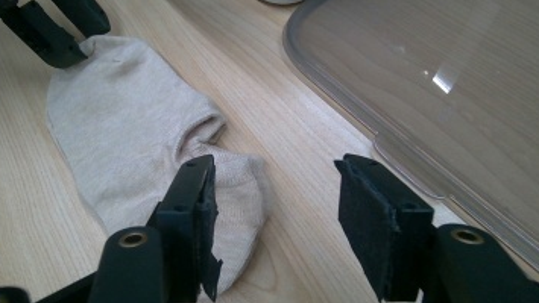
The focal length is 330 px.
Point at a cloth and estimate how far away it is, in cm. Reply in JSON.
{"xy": [135, 123], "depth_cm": 19.9}
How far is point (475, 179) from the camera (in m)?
0.156
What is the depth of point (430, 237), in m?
0.068
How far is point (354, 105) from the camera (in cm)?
18.3
